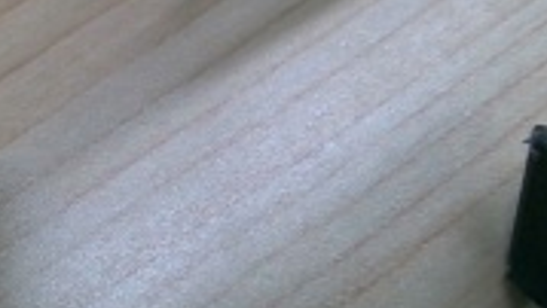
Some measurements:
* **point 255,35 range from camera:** 5 inches
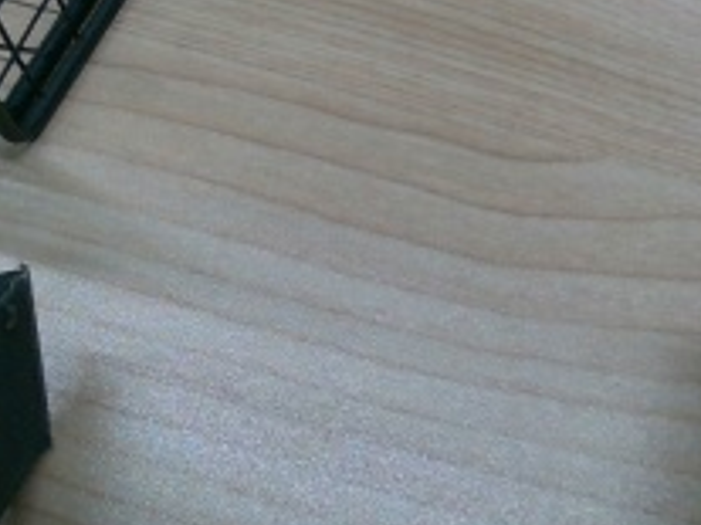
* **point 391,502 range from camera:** 4 inches
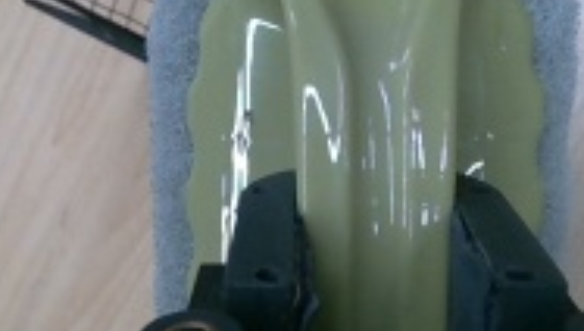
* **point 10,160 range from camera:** 14 inches
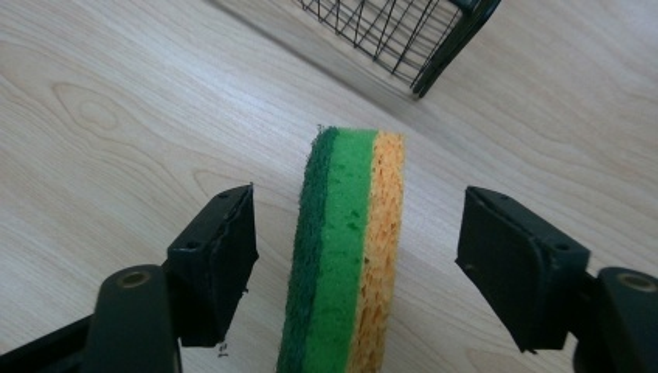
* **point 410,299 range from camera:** 7 inches
